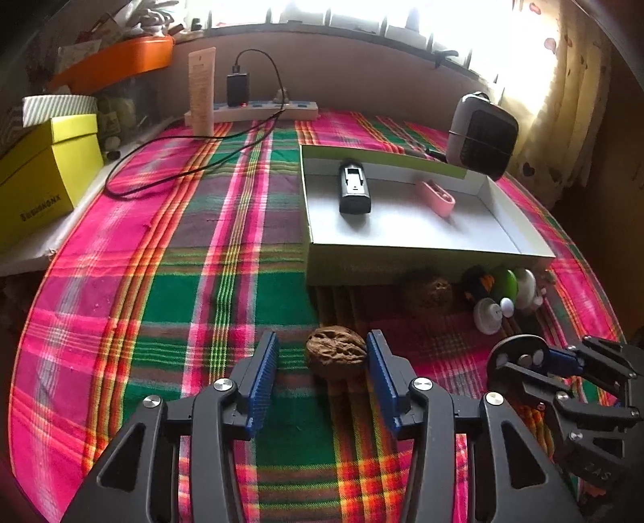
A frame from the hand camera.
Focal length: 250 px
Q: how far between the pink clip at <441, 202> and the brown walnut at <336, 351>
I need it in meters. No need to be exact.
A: 0.19 m
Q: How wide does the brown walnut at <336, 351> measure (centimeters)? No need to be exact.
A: 3 cm
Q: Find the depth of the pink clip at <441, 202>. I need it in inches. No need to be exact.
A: 9 in
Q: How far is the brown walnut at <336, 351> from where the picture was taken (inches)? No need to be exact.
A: 4 in
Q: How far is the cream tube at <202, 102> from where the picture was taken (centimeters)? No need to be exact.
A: 26 cm
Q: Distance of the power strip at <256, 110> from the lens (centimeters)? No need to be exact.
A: 36 cm
